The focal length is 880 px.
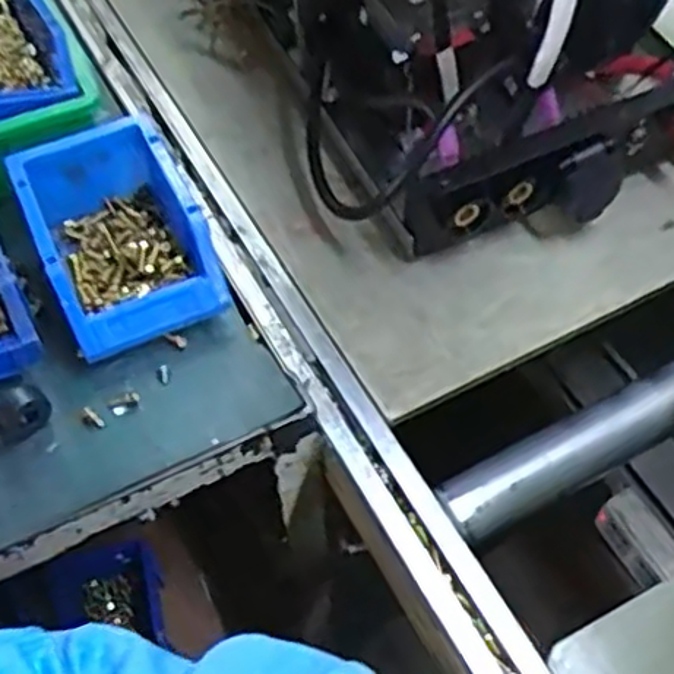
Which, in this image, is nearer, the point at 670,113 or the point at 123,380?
the point at 123,380

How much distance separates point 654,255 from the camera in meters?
0.684

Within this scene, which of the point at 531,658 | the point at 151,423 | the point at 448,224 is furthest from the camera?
the point at 448,224

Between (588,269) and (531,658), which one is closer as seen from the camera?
(531,658)

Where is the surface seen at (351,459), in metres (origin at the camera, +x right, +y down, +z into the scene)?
(0.010, 0.084, 0.594)

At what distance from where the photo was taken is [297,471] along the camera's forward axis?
0.642m

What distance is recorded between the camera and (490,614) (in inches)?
21.05

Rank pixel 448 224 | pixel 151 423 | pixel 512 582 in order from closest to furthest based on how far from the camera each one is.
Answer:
pixel 151 423, pixel 448 224, pixel 512 582

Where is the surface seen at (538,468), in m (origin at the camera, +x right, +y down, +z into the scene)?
(0.141, 0.093, 0.609)

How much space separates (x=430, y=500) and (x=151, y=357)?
0.217 m

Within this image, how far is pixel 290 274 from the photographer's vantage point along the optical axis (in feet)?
2.258

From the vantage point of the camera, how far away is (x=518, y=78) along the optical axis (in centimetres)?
62.4

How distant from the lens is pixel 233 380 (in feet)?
1.990

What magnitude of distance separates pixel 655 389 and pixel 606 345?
0.348 meters

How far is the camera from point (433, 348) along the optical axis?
2.081ft

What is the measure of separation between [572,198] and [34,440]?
417 mm

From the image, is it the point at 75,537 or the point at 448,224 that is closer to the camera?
the point at 75,537

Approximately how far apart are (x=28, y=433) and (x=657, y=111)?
49.4 cm

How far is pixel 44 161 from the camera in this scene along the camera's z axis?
0.643 meters

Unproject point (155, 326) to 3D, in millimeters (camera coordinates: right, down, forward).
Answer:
(-124, -6, 601)

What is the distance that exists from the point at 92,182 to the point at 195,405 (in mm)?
199

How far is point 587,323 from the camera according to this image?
655 millimetres

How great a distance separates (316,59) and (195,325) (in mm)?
288
